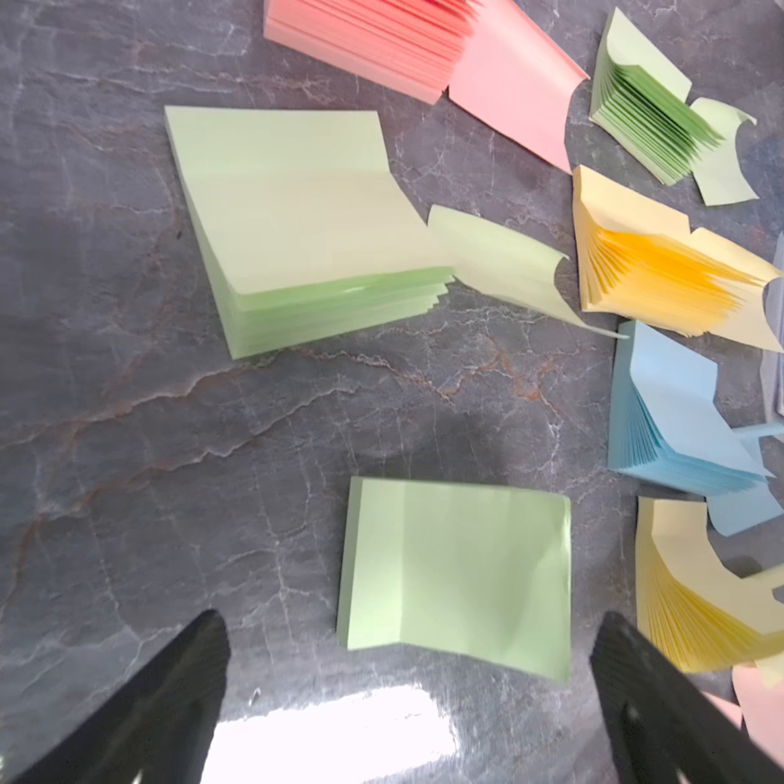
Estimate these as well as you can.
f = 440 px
For the pink page located at (514,80), give the up-or-down offset from the gripper's boresight in the wrist image. Up: 11.9 cm.
Robot self-check: advance 10 cm in gripper direction; still short of the pink page located at (514,80)? Yes or no? Yes.
Is the pink page located at (514,80) sitting left or right of the fingertips? Right.
